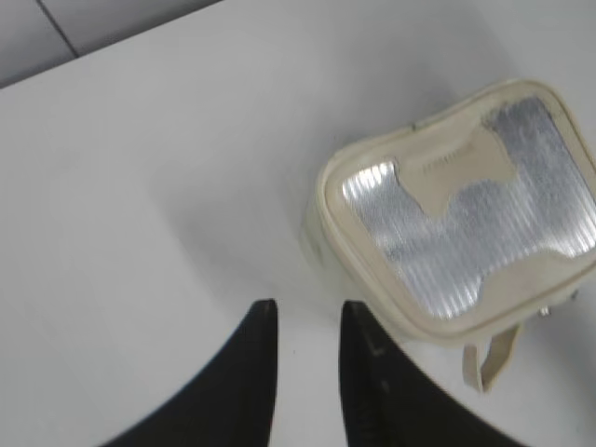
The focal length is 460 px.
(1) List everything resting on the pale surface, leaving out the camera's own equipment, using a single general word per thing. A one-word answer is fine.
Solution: Container
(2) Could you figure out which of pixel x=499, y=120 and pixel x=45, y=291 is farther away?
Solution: Pixel x=45, y=291.
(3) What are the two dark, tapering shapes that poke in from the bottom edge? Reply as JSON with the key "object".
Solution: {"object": "gripper fingers"}
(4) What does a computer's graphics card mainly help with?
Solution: Drawing images on screen
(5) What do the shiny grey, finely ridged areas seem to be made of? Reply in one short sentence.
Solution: They look like metal or a shiny metallic-looking material.
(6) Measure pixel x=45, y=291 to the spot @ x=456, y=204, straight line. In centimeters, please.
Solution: 33.2cm.
